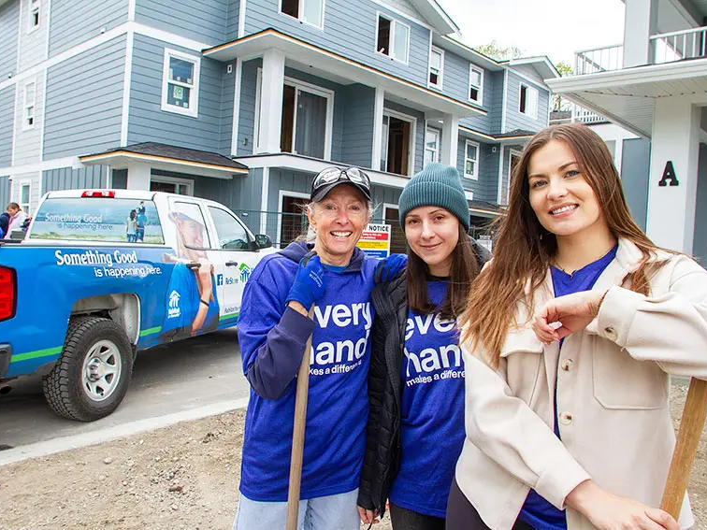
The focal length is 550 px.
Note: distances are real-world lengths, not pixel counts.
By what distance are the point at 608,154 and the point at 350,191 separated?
910 millimetres

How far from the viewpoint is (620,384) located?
1358mm

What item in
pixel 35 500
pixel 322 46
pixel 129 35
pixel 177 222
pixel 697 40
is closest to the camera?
pixel 35 500

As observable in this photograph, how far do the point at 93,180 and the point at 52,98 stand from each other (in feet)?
13.2

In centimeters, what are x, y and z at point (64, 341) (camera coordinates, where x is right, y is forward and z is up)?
(-231, 439, -61)

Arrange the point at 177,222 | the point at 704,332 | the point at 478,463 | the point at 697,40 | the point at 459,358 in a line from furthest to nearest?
the point at 697,40
the point at 177,222
the point at 459,358
the point at 478,463
the point at 704,332

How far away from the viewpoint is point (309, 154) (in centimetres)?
1605

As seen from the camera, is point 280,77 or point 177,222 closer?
point 177,222

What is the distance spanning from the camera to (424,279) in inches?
79.9

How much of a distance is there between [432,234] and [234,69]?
13505 mm

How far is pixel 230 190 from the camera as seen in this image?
1425 cm

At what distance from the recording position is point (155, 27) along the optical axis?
1309 centimetres

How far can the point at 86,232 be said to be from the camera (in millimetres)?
6027

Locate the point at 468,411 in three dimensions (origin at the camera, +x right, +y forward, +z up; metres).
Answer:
(0.31, 1.52, -0.40)

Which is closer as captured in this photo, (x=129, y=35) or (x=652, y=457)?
(x=652, y=457)

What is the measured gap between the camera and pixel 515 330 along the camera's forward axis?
150 centimetres

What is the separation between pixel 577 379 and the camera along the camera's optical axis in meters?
1.40

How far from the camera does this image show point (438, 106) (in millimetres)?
17459

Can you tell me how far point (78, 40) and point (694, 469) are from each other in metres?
16.3

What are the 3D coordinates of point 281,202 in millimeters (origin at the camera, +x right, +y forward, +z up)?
(-1813, 14000, 1588)

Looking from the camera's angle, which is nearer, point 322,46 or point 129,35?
point 129,35

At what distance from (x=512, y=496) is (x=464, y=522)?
209 mm

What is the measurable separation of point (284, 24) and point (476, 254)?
14.3 metres
